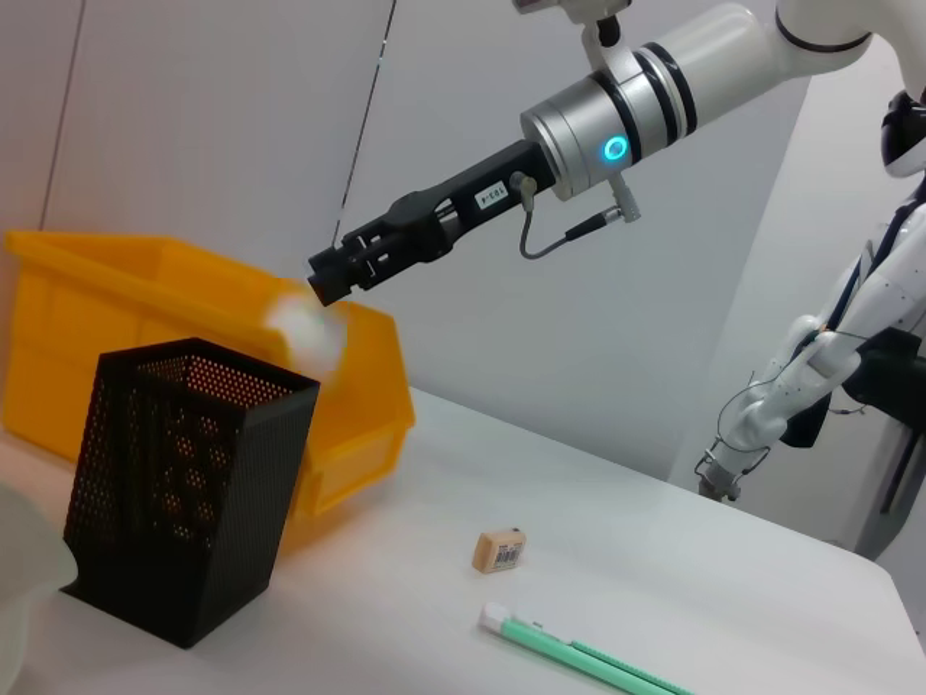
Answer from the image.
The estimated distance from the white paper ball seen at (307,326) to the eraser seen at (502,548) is 18.1cm.
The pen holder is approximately 9.8cm in width.
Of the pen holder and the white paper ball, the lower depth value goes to the pen holder.
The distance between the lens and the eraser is 52.7cm.
